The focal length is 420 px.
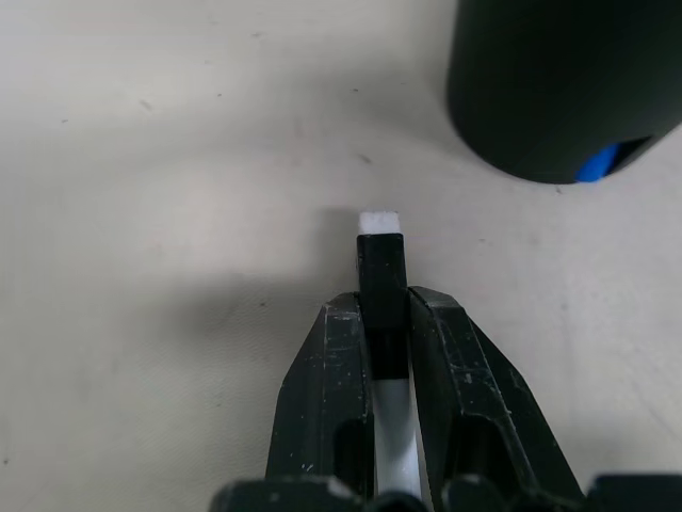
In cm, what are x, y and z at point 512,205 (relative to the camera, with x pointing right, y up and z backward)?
(4.9, 1.5, -12.1)

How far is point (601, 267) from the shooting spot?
115 mm

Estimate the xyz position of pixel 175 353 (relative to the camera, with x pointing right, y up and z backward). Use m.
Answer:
(-0.042, -0.024, -0.107)

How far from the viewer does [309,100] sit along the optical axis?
0.13 m

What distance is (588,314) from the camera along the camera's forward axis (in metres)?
0.11

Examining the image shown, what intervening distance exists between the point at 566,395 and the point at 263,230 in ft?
0.29

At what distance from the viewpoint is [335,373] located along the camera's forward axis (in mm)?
67

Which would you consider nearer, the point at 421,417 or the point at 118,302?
the point at 421,417

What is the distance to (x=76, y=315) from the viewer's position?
112 mm

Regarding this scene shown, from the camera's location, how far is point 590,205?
120 millimetres

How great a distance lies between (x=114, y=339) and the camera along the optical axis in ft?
0.36

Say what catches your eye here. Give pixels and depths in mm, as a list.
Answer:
- black-capped marker [380,256]: 97 mm

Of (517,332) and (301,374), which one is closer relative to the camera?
(301,374)

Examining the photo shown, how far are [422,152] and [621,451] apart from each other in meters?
0.09

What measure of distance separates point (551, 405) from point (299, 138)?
0.331ft

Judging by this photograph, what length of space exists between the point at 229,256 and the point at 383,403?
0.06 meters

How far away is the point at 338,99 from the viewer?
13.2cm

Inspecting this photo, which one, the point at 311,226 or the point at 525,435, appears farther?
the point at 311,226
